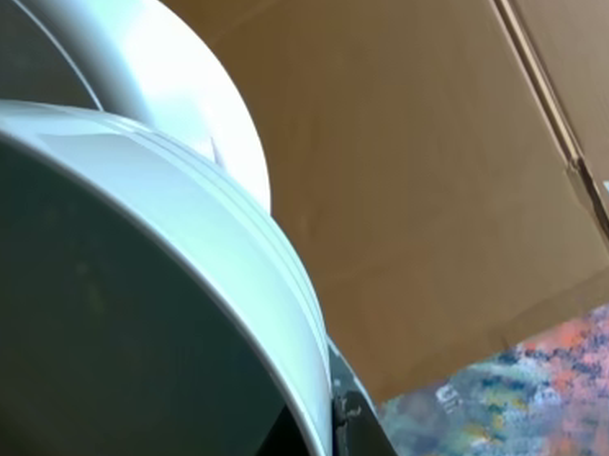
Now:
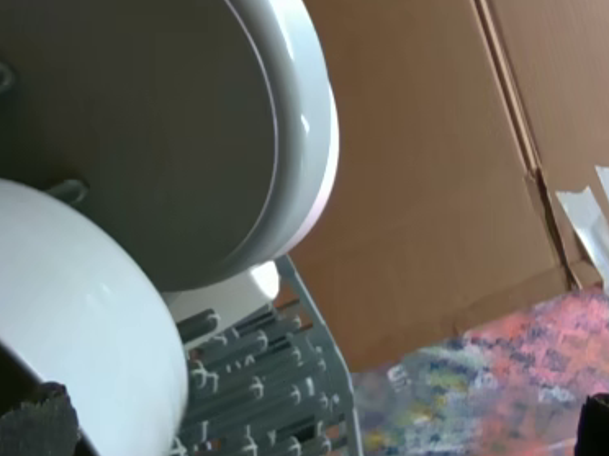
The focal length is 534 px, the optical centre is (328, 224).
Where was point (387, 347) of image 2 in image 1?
[431, 366]
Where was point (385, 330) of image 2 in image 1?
[428, 349]
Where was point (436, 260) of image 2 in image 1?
[475, 269]
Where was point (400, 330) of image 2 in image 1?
[444, 348]
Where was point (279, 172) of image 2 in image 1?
hidden
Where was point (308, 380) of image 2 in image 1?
hidden
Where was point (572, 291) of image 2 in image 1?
out of view
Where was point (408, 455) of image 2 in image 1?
out of view
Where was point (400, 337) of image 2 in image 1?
[445, 355]
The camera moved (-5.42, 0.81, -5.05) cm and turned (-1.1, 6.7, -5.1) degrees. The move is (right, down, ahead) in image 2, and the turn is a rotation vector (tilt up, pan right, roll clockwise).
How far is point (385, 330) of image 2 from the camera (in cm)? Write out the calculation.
Match in image 1: (428, 349)
Lens distortion: small
Without the rotation = (428, 349) rotated by (1.1, -6.7, 5.1) degrees = (353, 342)
Disparity in x = 353 − 385 = -32 px
Pixels from centre = 353 − 328 = 25 px
Depth = (focal length × move right − pixels from centre × move ahead) ÷ disparity = (534 × (-5.42) − 25 × (-5.05)) ÷ (-32) = (-2894.28 − (-126.25)) ÷ (-32) = -2768.03 ÷ (-32) = 86.5 cm
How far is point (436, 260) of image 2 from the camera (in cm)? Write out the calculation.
Match in image 1: (475, 269)
Lens distortion: small
Without the rotation = (475, 269) rotated by (1.1, -6.7, 5.1) degrees = (406, 268)
Disparity in x = 406 − 436 = -30 px
Pixels from centre = 406 − 328 = 78 px
Depth = (focal length × move right − pixels from centre × move ahead) ÷ disparity = (534 × (-5.42) − 78 × (-5.05)) ÷ (-30) = (-2894.28 − (-393.9)) ÷ (-30) = -2500.38 ÷ (-30) = 83.3 cm
